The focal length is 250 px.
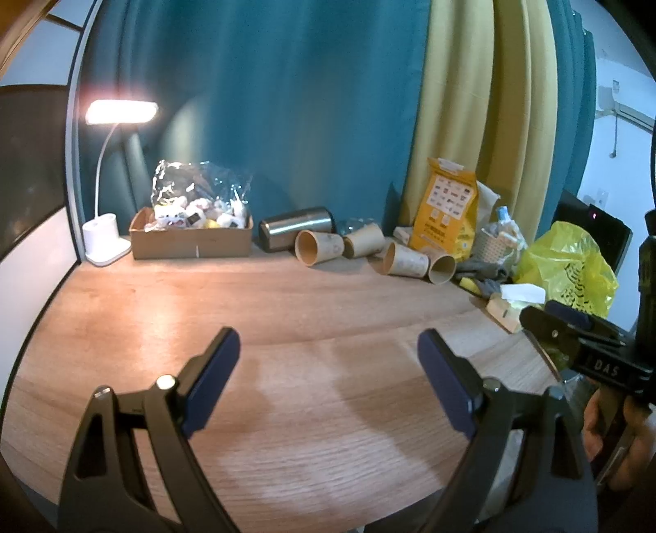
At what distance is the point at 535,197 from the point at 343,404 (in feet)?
3.068

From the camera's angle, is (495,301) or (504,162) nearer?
(495,301)

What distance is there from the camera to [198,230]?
0.423 m

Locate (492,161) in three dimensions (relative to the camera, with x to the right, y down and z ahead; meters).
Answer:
(0.546, -0.346, 0.646)

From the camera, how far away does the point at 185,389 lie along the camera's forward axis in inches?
2.65

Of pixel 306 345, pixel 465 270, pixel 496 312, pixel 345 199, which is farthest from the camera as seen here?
pixel 345 199

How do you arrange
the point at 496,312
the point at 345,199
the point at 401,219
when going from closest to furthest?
the point at 496,312, the point at 345,199, the point at 401,219

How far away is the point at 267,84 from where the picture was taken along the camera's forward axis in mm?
416

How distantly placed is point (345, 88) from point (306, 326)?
51.1 centimetres

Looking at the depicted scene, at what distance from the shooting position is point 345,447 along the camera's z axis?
20.4 cm

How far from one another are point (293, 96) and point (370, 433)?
1.981ft

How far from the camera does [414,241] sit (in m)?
0.653

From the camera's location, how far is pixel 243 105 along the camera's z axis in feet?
1.395

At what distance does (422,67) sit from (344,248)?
1.813 ft

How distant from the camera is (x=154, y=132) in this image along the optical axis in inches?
14.51

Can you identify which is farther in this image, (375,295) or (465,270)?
(465,270)

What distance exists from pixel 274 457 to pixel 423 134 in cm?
75.2

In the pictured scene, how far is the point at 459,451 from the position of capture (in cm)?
19.7

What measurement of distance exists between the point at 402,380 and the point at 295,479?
183 millimetres

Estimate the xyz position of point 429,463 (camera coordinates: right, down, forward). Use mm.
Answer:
(108, 208, 187)

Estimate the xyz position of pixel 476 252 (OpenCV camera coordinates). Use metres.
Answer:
(0.400, -0.036, 0.588)

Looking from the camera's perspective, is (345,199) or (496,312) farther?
(345,199)

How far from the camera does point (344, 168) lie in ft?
1.932
